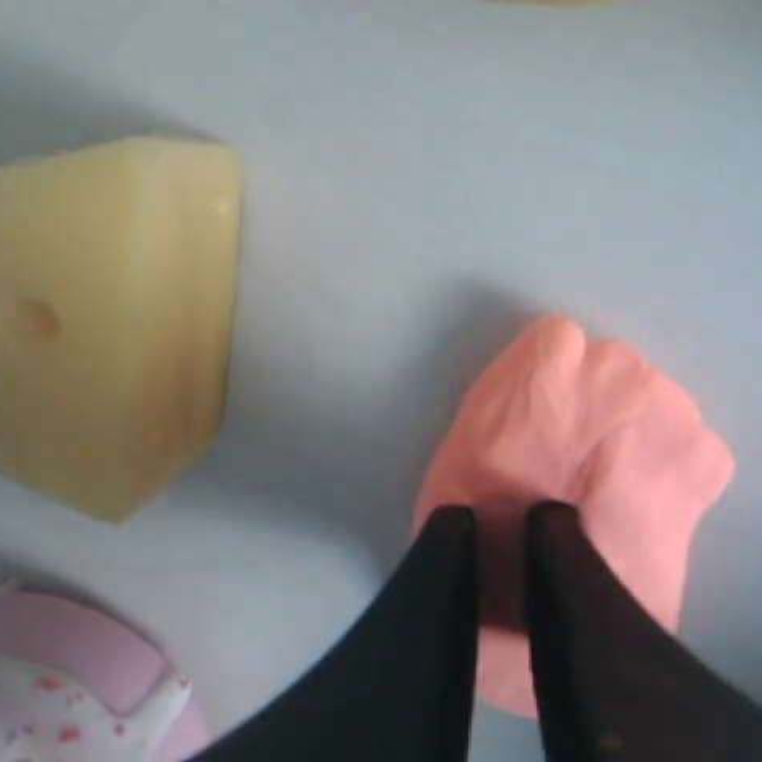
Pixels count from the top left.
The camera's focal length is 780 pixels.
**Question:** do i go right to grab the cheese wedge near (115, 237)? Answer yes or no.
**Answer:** no

